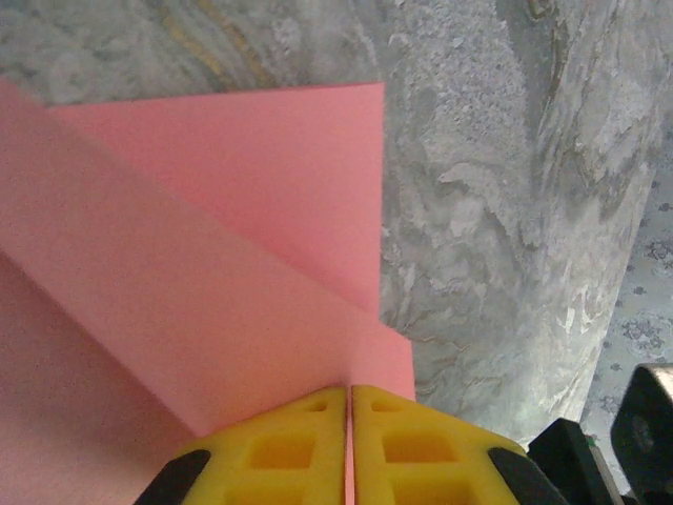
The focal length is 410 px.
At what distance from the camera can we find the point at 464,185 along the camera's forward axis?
144mm

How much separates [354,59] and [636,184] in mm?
422

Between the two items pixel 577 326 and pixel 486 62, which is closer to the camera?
pixel 486 62

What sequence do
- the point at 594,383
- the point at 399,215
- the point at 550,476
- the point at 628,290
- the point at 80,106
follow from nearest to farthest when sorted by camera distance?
the point at 80,106 → the point at 399,215 → the point at 550,476 → the point at 628,290 → the point at 594,383

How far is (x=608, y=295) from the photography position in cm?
44.4

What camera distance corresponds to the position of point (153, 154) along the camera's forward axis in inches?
2.42

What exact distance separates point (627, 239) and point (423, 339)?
40.7cm

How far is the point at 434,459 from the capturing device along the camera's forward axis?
71 mm

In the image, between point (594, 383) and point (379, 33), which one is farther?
point (594, 383)

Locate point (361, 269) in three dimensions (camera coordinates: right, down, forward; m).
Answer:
(0.005, 0.004, 0.104)

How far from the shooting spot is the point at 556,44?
17.2 cm

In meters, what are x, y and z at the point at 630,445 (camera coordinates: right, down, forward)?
(0.091, 0.060, 0.128)

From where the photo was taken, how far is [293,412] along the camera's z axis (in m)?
0.076

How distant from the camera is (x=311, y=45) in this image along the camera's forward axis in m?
0.083

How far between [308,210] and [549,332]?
26.5 cm

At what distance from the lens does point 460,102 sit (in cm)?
12.8

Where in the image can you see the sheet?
[210,253]
